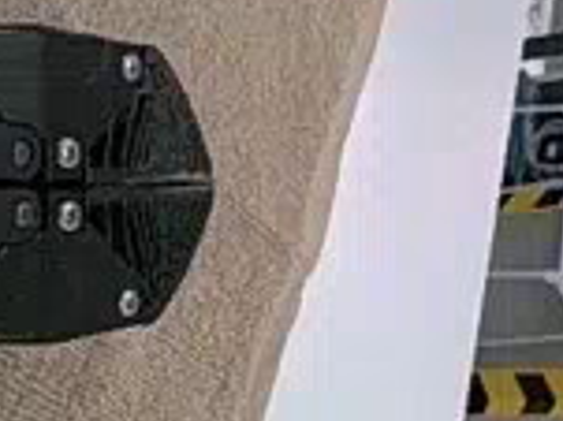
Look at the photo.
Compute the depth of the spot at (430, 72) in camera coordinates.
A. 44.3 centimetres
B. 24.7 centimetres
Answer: A.
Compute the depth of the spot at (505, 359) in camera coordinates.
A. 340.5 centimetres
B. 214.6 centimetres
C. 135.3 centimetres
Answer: B.
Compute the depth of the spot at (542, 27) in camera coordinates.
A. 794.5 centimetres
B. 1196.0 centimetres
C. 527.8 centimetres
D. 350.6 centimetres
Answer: D.
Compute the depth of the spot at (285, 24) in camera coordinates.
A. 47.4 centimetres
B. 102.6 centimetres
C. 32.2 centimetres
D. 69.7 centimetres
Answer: C.
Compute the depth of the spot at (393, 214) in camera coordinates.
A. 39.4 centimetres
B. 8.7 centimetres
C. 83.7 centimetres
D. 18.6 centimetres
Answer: A.
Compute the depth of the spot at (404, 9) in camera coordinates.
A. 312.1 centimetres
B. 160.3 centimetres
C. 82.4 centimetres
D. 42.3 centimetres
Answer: D.
